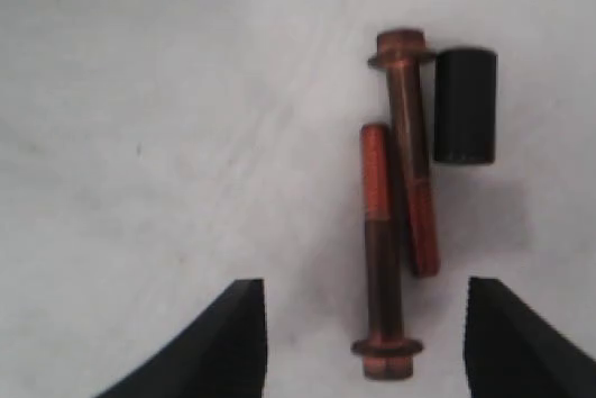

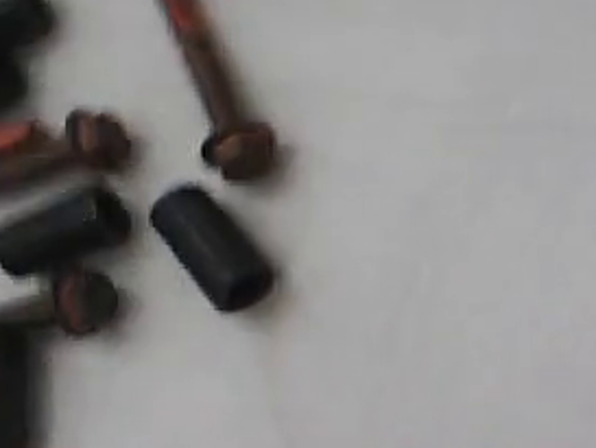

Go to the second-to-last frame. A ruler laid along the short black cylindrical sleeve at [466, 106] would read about 33 millimetres.
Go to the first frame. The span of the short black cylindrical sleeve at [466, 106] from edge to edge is 17 millimetres.
